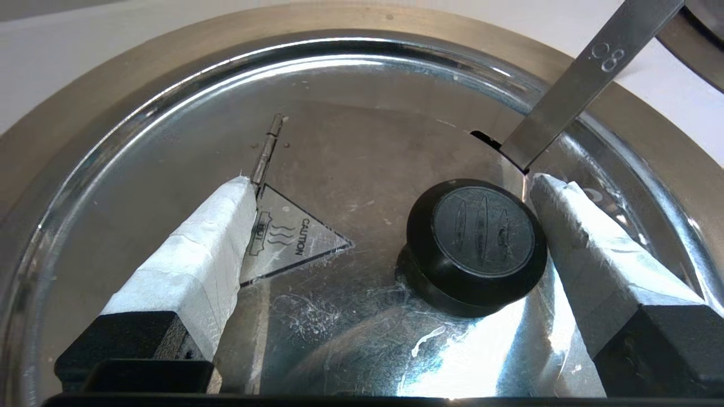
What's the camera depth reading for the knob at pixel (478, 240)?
4.6 in
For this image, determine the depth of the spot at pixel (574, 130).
6.9 in
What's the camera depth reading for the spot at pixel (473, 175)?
6.4 in
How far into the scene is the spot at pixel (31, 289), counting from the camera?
4.8 in
